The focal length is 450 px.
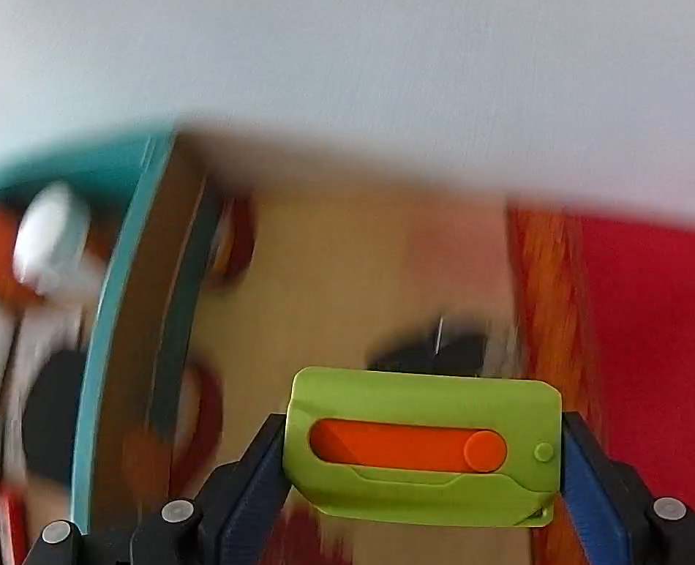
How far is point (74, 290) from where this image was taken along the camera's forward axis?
7.78 inches

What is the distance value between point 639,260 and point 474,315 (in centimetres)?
7.6

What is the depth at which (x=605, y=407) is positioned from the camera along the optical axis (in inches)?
5.53

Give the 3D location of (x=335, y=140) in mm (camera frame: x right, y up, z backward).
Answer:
(-6, 54, -169)

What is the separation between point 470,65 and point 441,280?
0.269 ft

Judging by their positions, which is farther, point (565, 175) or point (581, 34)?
point (565, 175)

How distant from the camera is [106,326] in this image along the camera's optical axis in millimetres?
133

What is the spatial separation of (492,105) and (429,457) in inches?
4.75

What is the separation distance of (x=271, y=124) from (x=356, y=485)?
5.11 inches

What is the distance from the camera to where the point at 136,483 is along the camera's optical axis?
0.452 feet

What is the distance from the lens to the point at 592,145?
0.152 metres

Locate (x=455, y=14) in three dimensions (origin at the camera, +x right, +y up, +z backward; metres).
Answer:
(0.029, 0.080, -0.114)

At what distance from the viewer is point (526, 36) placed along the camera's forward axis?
0.120 metres

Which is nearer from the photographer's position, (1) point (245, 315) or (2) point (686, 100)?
(2) point (686, 100)

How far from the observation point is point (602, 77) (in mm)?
129

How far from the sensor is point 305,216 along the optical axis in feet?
0.640

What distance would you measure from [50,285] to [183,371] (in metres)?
0.087

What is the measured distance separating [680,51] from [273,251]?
0.179 metres

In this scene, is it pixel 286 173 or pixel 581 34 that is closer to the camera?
pixel 581 34

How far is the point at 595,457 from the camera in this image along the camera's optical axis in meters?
0.080

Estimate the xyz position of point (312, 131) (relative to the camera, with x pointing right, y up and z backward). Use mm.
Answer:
(-15, 57, -165)
